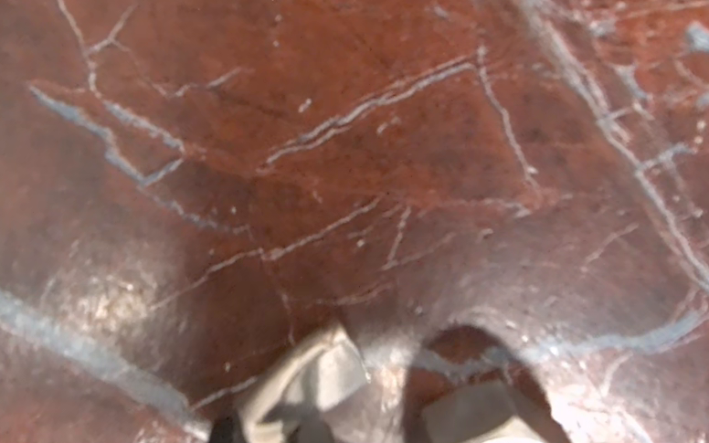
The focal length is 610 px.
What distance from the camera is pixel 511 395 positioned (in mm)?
108

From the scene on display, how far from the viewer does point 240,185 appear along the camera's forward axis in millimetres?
95

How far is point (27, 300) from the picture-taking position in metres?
0.099

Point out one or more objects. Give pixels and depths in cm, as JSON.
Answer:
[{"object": "silver wing nut", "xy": [312, 379], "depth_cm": 10.7}]

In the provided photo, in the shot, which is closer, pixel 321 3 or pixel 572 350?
pixel 321 3

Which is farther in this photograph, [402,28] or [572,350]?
[572,350]

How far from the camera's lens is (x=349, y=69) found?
3.54 inches

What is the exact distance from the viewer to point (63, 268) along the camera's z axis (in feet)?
0.321

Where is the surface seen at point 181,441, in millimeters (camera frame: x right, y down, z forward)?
(-30, 34, 111)

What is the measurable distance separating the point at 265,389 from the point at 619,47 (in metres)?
0.075

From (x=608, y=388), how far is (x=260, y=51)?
0.254 feet

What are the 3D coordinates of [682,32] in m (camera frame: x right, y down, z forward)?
(0.047, -0.026, 0.092)

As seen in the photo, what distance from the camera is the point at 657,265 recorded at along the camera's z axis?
10.5 centimetres

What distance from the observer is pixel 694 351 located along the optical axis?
0.111 metres

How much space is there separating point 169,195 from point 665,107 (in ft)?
0.250

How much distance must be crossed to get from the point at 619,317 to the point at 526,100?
3.8 centimetres

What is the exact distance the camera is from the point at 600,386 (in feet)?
0.369
